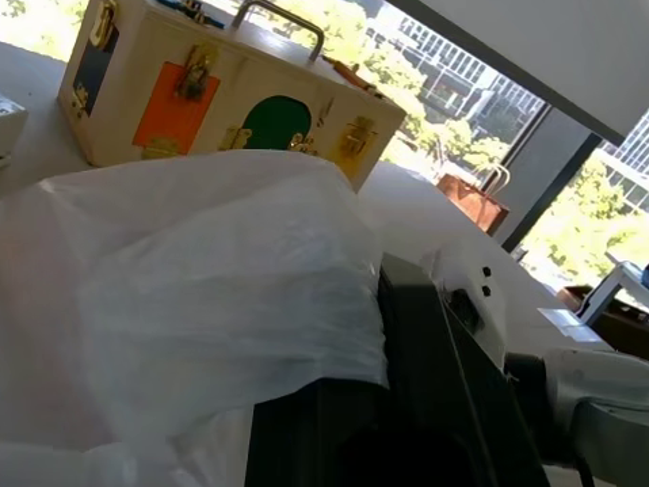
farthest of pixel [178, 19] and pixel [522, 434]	Pixel [178, 19]
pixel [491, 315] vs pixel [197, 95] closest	Pixel [491, 315]
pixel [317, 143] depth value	505 mm
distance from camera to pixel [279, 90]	446 mm
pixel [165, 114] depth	405 mm
